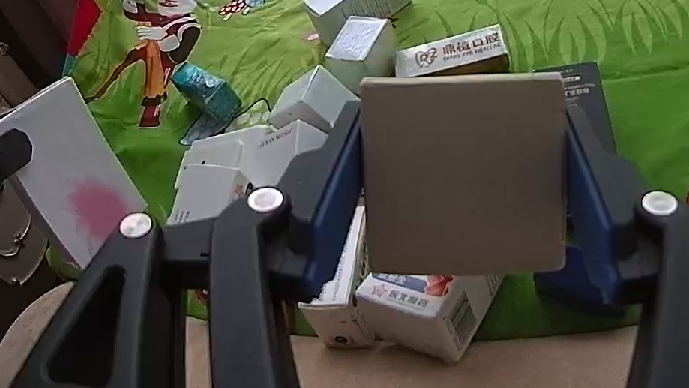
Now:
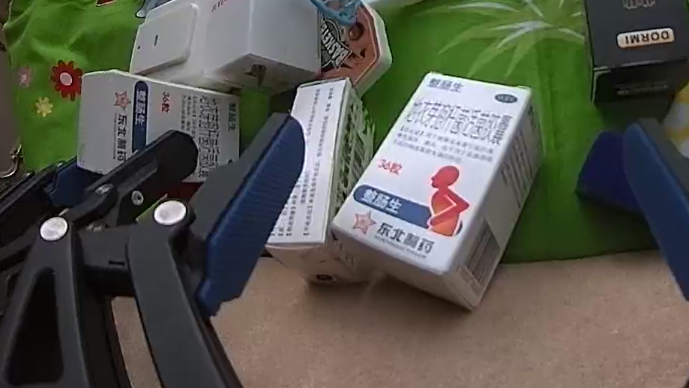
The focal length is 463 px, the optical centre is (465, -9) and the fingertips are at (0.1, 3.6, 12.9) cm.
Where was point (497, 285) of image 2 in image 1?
[473, 351]
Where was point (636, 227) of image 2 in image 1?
[584, 316]
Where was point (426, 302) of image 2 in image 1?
[419, 358]
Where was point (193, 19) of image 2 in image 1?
[239, 151]
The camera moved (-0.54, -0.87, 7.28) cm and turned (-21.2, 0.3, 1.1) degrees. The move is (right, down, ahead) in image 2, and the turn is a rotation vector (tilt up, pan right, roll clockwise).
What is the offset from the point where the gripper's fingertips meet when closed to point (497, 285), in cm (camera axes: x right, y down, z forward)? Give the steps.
Match in image 1: (473, 351)
Lens distortion: too large to triangulate
Depth by eye ≈ 13.4 cm
Right of the camera ≈ 1.1 cm
Down from the camera ≈ 10.0 cm
Offset = (right, down, depth) - fingertips = (1.1, 10.0, 13.4) - (0.1, 3.6, 12.9) = (1.0, 6.4, 0.5) cm
Would the fingertips close on that exact spot? no
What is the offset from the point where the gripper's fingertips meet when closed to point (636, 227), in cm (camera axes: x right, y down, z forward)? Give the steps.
Match in image 1: (584, 316)
Lens distortion: too large to triangulate
Depth by eye ≈ 14.9 cm
Right of the camera ≈ 6.5 cm
Down from the camera ≈ 8.8 cm
Offset = (right, down, depth) - fingertips = (6.5, 8.8, 14.9) - (0.1, 3.6, 12.9) = (6.4, 5.2, 2.0) cm
Would the fingertips close on that exact spot? no
